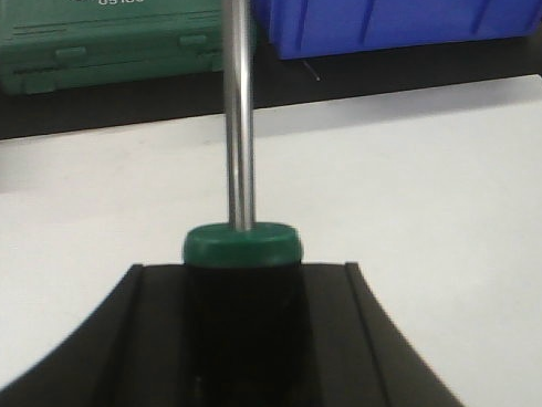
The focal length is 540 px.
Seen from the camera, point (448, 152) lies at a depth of 74.2 cm.
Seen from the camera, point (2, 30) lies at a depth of 65.5 cm.
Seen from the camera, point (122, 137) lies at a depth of 70.5 cm.
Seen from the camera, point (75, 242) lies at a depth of 58.1 cm.
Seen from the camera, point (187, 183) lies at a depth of 65.9 cm.
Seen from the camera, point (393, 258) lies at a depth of 60.7 cm.
